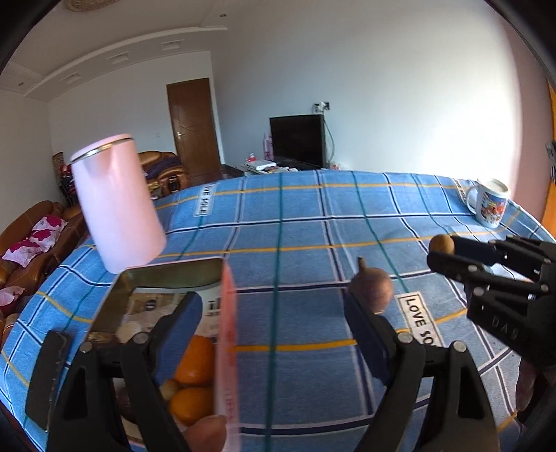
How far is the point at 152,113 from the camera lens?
10.043ft

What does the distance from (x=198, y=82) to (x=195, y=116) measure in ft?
2.544

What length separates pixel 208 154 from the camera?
4.098 m

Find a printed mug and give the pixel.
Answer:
(488, 205)

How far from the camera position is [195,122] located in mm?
3650

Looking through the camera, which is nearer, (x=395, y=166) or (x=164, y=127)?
(x=395, y=166)

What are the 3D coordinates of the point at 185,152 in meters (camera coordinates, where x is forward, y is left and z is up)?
(3.797, 1.749, 1.715)

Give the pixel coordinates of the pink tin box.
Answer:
(228,330)

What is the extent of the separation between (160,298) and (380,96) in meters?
1.549

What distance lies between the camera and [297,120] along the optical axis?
5.287 ft

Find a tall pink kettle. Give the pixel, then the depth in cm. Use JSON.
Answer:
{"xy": [116, 202], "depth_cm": 25.7}

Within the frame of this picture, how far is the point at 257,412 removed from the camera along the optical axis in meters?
0.126

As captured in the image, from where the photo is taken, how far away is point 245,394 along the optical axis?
140mm

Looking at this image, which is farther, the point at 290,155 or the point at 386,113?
the point at 290,155

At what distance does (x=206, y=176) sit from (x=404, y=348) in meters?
4.344

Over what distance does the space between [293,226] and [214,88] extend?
177.99 inches

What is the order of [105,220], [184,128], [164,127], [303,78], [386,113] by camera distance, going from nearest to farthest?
[105,220] → [386,113] → [303,78] → [164,127] → [184,128]

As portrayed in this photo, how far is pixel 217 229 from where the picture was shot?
379 mm

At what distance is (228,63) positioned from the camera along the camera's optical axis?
8.466 feet

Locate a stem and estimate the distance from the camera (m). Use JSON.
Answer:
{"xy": [362, 264], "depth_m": 0.194}

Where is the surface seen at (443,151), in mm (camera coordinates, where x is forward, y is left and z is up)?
(844, -982, 493)
